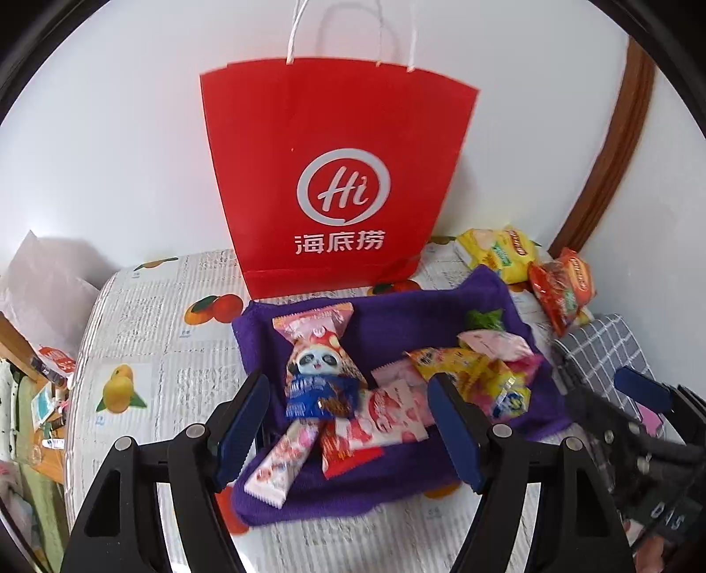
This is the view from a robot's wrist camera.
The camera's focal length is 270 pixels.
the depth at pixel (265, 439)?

approx. 20.7 cm

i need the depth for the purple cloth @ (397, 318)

approx. 31.6 cm

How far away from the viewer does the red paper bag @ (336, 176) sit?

approx. 21.5 cm

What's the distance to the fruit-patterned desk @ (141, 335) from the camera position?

approx. 28.0 cm

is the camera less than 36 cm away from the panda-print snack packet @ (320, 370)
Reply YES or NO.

YES

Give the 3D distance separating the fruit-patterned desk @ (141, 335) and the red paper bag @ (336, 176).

approx. 30.9 cm

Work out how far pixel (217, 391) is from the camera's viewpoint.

approx. 25.4 cm

